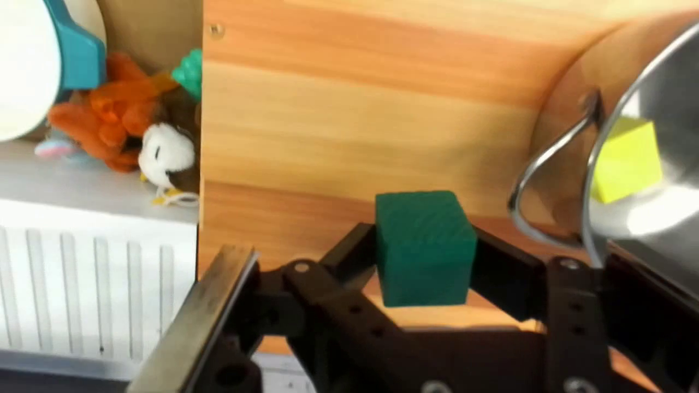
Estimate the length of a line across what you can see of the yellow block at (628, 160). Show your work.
Physical span ≈ 3.7 cm
Edges: (625, 196), (633, 118)
Span in the image = √((633 - 625)² + (196 - 118)²) = 78 px
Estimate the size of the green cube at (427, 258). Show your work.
Physical span ≈ 4.2 cm
Edges: (425, 192), (429, 305)
Span in the image = √((429 - 425)² + (305 - 192)²) = 113 px
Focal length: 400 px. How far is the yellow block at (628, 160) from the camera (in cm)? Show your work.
Distance = focal length × physical span / span in the image = 400 × 3.7 / 78 = 19.0 cm
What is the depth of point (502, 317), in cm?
10.6
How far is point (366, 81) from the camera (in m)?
0.201
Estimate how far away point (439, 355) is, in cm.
7.8
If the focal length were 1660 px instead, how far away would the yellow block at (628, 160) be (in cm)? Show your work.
Distance = focal length × physical span / span in the image = 1660 × 3.7 / 78 = 78.7 cm
